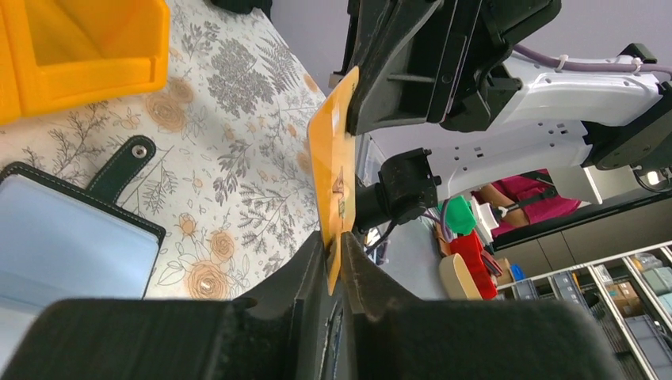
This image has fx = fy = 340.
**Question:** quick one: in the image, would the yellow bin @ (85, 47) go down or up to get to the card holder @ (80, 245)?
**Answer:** Down.

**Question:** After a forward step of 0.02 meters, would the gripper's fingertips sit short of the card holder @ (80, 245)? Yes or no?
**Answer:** Yes.

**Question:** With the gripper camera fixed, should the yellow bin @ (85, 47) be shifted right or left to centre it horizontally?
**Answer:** Right.

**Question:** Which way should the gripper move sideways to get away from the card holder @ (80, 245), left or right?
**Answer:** Right.

